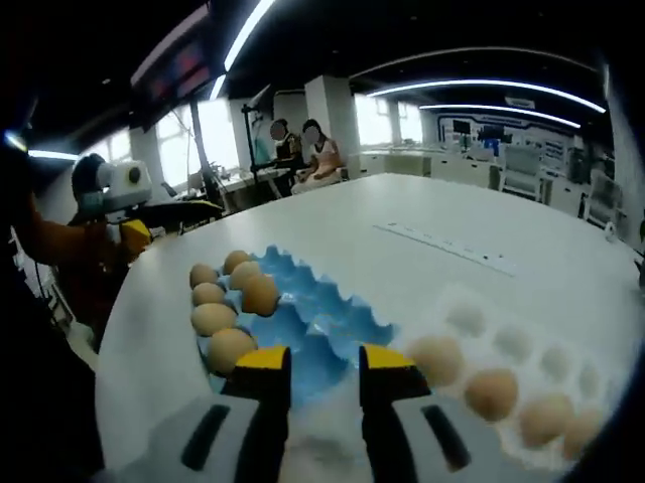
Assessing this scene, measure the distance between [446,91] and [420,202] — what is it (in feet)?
20.634

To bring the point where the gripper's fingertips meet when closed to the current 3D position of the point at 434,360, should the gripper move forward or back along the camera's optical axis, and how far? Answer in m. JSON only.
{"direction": "back", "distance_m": 0.024}

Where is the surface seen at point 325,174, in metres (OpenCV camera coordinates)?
(-0.005, -0.758, 2.079)

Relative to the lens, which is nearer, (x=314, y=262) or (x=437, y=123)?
(x=314, y=262)

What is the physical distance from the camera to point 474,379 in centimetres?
8.6

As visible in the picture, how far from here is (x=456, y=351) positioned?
0.342ft

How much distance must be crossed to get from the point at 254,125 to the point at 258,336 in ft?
6.555

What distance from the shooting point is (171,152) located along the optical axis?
296.2 centimetres

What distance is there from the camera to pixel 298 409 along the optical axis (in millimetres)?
100

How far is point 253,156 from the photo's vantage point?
1.655 m

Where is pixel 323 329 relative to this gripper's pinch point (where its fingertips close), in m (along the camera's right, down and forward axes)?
(-0.013, 0.008, 0.029)

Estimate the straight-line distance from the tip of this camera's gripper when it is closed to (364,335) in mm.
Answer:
46

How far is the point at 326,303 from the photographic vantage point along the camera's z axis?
20.2cm

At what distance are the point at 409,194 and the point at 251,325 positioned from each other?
1.934 ft

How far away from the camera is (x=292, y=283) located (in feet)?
0.779

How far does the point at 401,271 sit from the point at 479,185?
2.283 m

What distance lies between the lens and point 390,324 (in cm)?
15.6

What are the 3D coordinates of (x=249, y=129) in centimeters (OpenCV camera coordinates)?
(-66.7, -104.8, 155.9)

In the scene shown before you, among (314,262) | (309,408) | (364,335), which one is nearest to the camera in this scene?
(309,408)

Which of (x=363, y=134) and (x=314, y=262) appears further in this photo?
(x=363, y=134)

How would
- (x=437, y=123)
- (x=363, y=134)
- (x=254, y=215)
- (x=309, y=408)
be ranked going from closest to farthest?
1. (x=309, y=408)
2. (x=254, y=215)
3. (x=363, y=134)
4. (x=437, y=123)

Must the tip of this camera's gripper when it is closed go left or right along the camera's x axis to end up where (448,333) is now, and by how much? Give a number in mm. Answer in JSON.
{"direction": "right", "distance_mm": 84}

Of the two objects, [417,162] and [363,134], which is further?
[363,134]

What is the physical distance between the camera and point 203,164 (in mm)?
705

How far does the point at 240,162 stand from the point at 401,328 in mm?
4451

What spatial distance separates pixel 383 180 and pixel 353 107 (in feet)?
13.070

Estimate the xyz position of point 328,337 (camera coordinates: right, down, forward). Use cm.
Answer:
(0.2, 6.8, 15.1)
